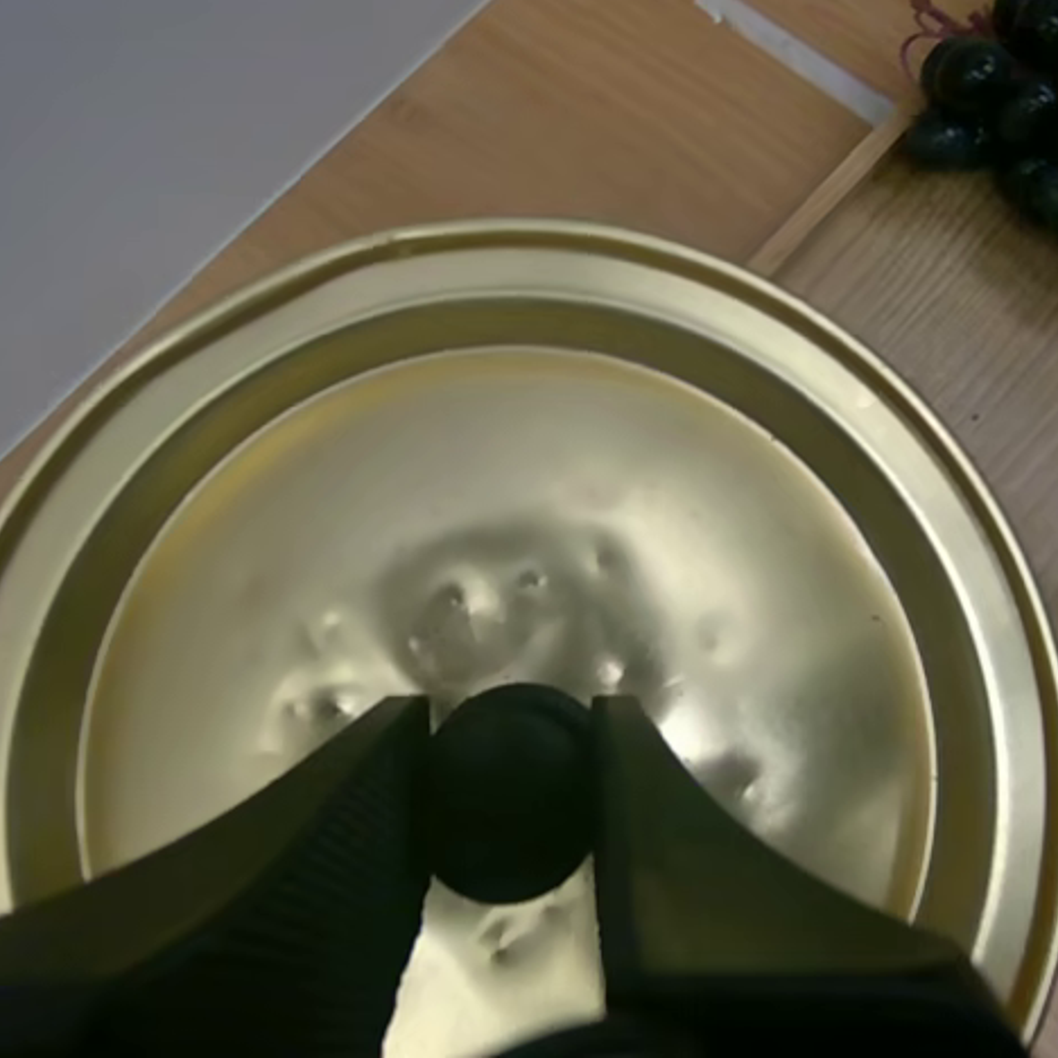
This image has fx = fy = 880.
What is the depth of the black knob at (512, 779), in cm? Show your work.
True span: about 2.8 cm
Edge pixels: (512, 686), (512, 903)
Apparent span = 903 - 686 = 217 px
Distance = focal length * true span / apparent span = 880 * 2.8 / 217 = 11.4 cm
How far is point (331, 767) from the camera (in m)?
0.095
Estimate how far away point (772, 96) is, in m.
0.315
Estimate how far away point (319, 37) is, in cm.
32.1
